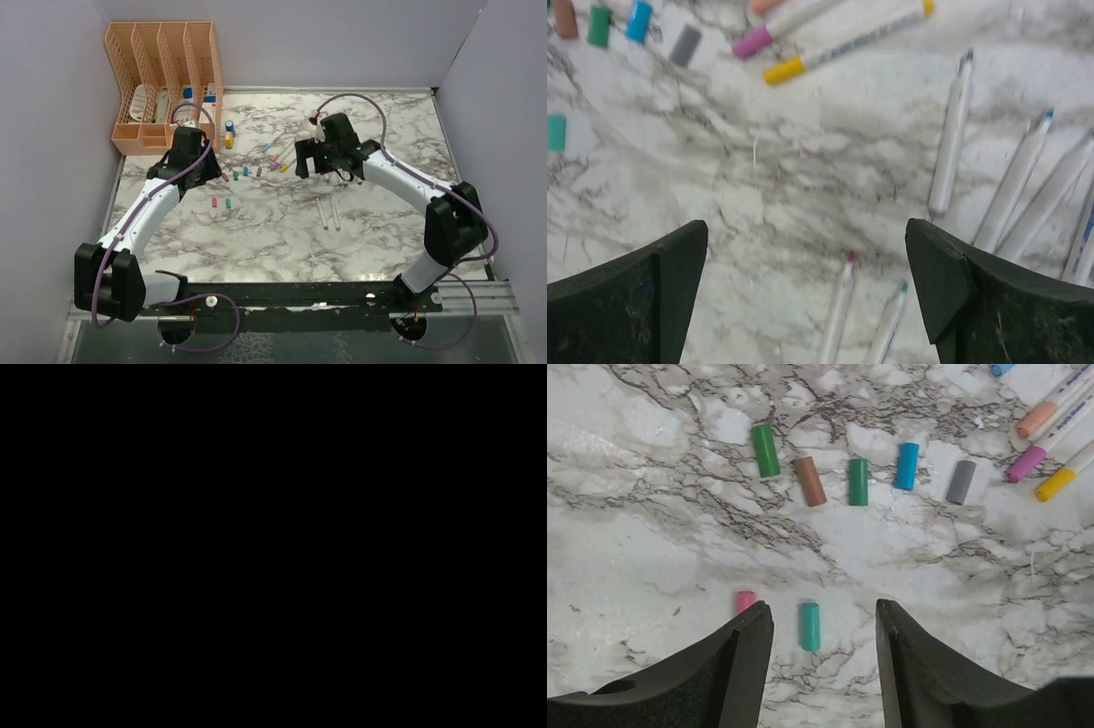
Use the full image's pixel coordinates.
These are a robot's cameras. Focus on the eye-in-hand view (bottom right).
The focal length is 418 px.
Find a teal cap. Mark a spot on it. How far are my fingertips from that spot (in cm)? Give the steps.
Where the fingertips would meet: pixel (823, 609), depth ≈ 14.9 cm
Teal cap: pixel (808, 625), depth ≈ 27.4 cm
Forward = object depth − fingertip depth = 27.4 − 14.9 = 12.5 cm
Right of the fingertips ≈ -1.5 cm
Down from the fingertips ≈ 2.6 cm
Total distance = √(forward² + right² + down²) = √(12.5² + (-1.5)² + 2.6²) = 12.9 cm
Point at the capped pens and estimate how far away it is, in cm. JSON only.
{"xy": [1037, 419], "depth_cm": 30.0}
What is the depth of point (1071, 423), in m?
0.309
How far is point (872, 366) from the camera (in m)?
0.269
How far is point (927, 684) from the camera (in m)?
0.075
